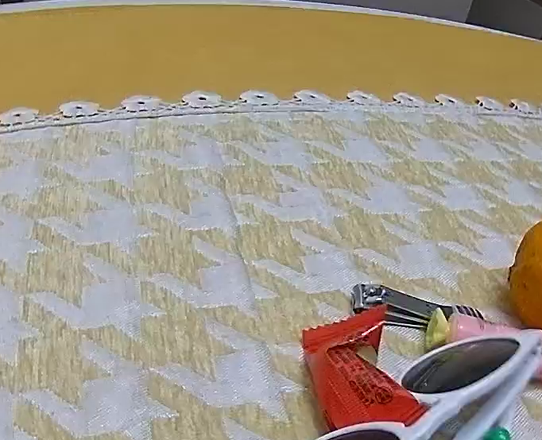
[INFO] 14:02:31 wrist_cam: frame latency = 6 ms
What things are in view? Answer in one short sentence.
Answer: There are white sunglasses, a red packet, nail clippers, a pink object with a yellow tip, part of an orange round fruit, a bit of something green, and a patterned cloth on a yellow surface.
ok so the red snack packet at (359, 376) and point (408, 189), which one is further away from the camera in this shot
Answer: point (408, 189)
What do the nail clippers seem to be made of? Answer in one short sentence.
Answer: They seem to be made of shiny metal.
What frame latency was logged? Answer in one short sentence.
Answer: The logged frame latency was 6 ms.
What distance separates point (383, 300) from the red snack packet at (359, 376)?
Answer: approx. 2.5 in
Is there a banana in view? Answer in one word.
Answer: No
